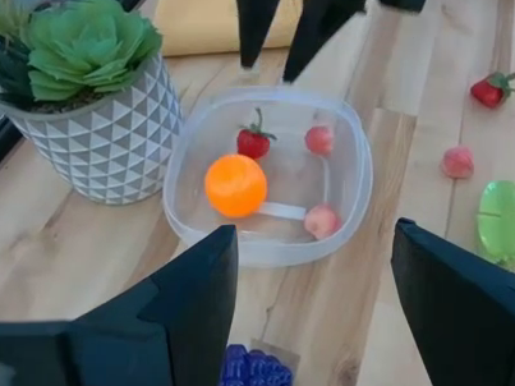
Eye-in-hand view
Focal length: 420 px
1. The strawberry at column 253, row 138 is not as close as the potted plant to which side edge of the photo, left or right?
left
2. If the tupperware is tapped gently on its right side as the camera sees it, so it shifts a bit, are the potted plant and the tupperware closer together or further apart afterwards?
closer together
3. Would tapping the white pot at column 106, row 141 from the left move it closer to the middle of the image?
yes
